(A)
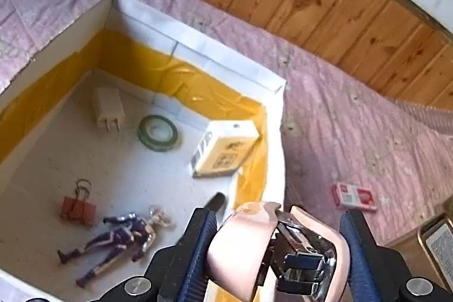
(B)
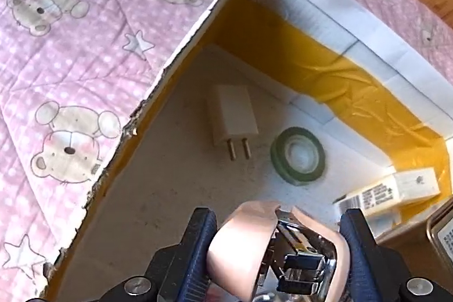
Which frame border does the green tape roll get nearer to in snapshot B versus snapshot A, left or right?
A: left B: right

B: right

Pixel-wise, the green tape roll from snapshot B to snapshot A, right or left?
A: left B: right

A: left

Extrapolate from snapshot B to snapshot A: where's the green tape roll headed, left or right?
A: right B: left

B: left

